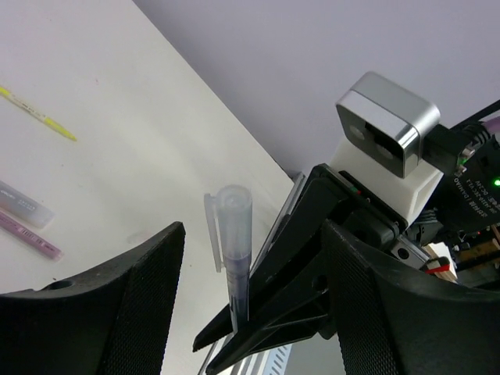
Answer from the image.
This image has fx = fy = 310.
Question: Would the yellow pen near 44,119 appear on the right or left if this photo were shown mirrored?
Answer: Right.

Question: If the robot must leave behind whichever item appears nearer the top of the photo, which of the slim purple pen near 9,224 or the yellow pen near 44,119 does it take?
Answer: The slim purple pen.

